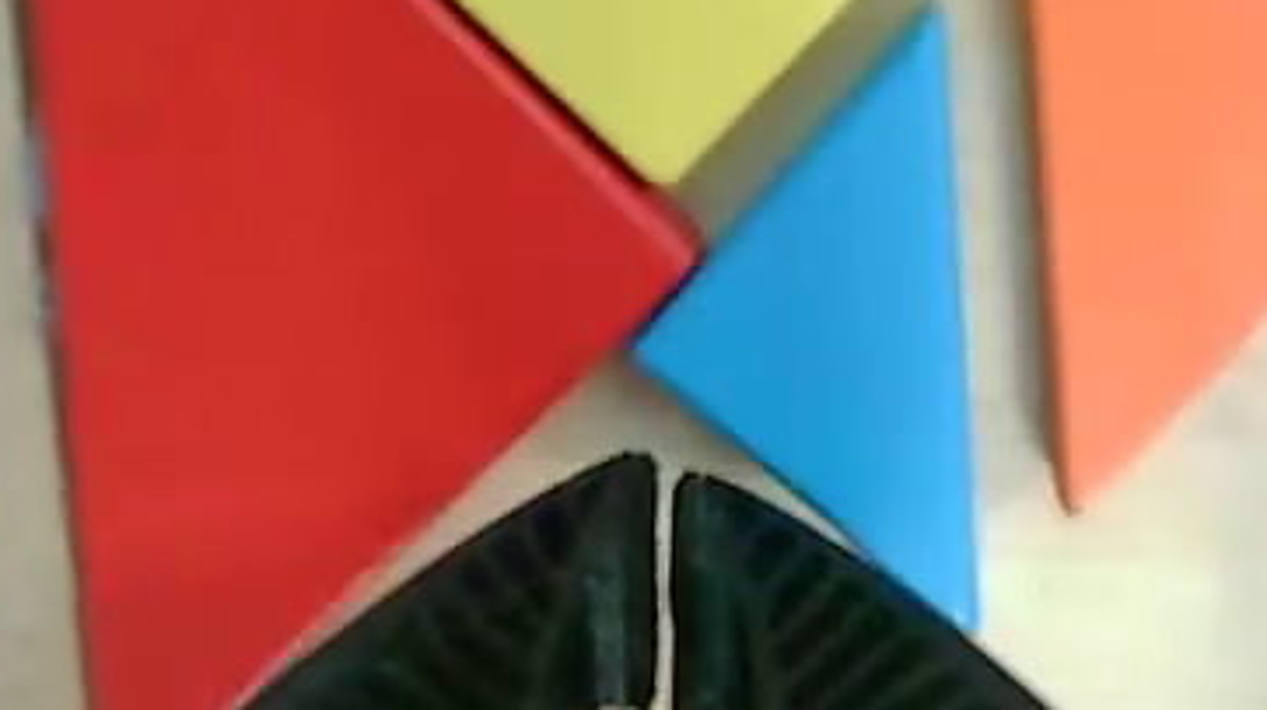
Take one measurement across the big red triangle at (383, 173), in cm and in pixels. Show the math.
True size ≈ 4.2 cm
Edge pixels: (51, 206), (608, 152)
Apparent size = sqrt((608 - 51)^2 + (206 - 152)^2) = 560 px
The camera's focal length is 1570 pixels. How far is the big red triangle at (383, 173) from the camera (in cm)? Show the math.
Depth = focal length * true size / apparent size = 1570 * 4.2 / 560 = 11.8 cm
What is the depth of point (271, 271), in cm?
11.8
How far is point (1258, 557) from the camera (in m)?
0.124
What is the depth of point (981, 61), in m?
0.119
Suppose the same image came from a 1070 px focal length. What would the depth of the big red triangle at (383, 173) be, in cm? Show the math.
Depth = focal length * true size / apparent size = 1070 * 4.2 / 560 = 8.0 cm
